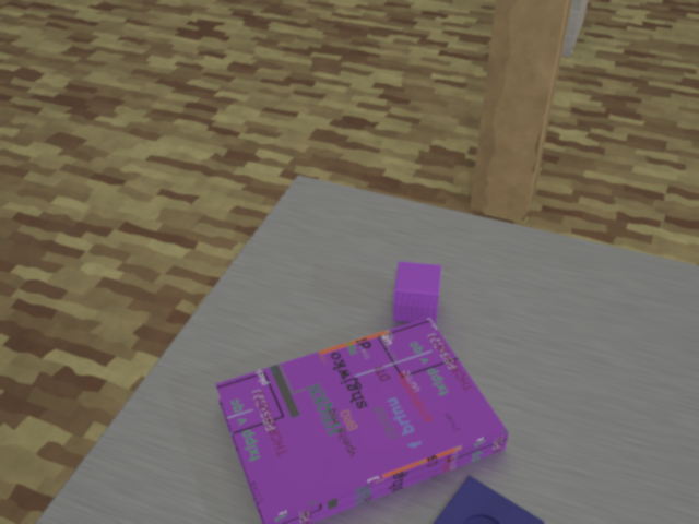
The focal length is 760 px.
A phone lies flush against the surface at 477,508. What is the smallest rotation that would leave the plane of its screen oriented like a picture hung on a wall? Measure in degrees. 90
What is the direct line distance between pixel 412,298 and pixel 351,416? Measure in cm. 13.0
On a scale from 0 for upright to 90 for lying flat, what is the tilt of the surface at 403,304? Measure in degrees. 0
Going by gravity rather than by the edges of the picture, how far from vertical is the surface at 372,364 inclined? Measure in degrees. 90
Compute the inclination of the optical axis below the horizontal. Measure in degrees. 42
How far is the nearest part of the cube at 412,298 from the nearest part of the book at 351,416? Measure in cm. 1.1
